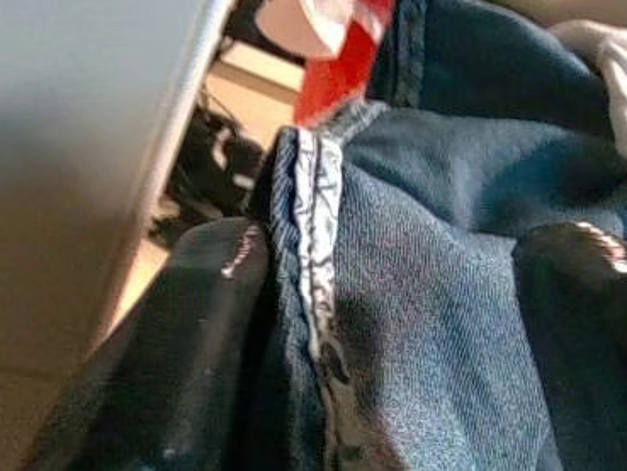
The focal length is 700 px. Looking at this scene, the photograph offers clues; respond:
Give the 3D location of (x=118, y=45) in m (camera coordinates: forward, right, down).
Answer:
(0.258, -0.074, -0.072)

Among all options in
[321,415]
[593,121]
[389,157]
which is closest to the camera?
[321,415]

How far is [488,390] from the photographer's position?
12.2 centimetres

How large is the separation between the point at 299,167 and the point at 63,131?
0.18 m

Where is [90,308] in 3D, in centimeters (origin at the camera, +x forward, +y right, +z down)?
(29.0, -9.2, 3.0)

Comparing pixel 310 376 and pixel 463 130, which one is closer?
pixel 310 376

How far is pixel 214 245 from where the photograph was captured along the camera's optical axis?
0.288 feet

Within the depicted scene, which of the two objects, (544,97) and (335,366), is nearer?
(335,366)

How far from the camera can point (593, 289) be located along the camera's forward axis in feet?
0.25

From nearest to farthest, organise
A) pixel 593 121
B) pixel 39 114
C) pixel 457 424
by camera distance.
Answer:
pixel 457 424, pixel 593 121, pixel 39 114

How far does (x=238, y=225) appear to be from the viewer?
0.324 feet

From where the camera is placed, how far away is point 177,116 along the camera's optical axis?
0.28 metres

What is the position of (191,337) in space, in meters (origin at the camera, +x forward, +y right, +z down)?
(0.069, -0.012, 0.010)

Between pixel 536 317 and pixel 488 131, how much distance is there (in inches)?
3.87

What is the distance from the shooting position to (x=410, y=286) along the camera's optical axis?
0.12 meters

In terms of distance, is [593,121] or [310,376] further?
[593,121]

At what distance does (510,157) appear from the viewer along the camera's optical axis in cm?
17.9

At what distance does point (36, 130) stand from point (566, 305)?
226 millimetres

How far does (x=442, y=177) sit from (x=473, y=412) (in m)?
0.06

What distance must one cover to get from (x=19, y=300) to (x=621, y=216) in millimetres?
224

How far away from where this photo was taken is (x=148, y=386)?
63 mm

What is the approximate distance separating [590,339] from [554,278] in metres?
0.01

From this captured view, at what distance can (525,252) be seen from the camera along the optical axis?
3.84 inches
